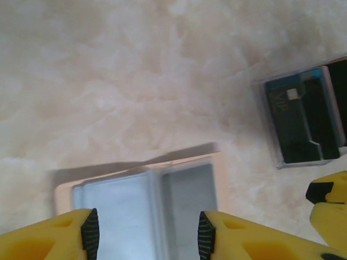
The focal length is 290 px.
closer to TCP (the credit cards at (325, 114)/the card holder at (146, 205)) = card holder
